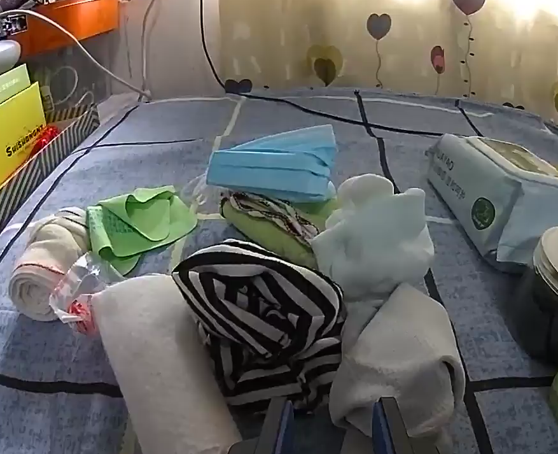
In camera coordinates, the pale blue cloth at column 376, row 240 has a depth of 18.8 cm.
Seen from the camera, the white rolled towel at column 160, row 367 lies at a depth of 15.3 cm.
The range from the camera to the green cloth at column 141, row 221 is 27.4 cm.
